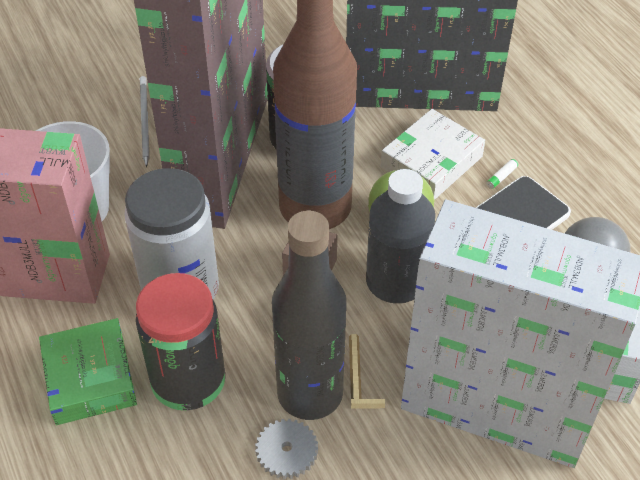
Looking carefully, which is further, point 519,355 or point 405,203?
point 405,203

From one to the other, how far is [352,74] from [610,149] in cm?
35.8

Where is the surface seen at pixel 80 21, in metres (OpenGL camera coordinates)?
(-0.294, 0.268, -1.256)

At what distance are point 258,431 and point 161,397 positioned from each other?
9.0cm

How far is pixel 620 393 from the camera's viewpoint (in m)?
0.907

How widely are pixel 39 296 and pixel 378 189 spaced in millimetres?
345

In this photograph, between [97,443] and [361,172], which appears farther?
[361,172]

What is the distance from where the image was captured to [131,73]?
1196 mm

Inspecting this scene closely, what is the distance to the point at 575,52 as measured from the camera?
1.221m

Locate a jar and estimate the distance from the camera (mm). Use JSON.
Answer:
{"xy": [180, 341], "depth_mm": 827}

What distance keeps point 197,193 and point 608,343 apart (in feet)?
1.215

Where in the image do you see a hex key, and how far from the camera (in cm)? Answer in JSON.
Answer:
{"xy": [357, 378], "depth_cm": 92.4}

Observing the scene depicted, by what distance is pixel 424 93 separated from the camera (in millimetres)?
1139

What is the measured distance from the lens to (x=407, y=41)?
3.554 ft

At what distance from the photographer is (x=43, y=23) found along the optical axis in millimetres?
1253

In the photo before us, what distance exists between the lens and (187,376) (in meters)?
0.863

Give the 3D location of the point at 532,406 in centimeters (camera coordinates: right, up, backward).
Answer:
(17.3, -13.5, -83.1)

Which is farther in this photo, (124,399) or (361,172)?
(361,172)

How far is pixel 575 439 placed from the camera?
2.764ft
